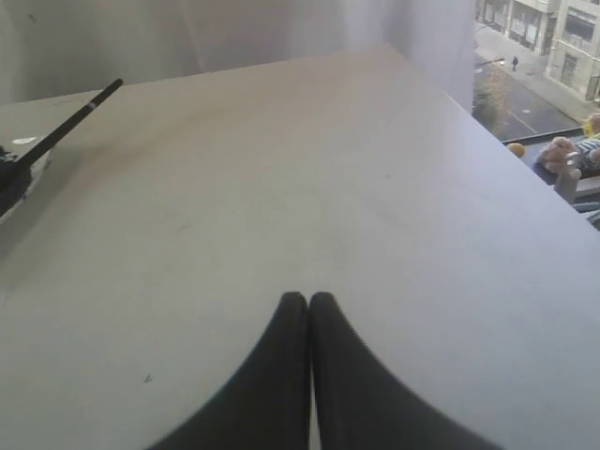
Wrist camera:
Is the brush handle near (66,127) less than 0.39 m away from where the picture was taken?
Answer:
No
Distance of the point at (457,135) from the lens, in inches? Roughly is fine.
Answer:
19 in
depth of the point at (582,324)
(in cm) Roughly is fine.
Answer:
28 cm
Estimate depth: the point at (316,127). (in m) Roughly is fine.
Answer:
0.52 m
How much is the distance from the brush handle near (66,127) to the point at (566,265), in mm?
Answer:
499 mm
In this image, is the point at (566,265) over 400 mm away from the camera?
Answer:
No
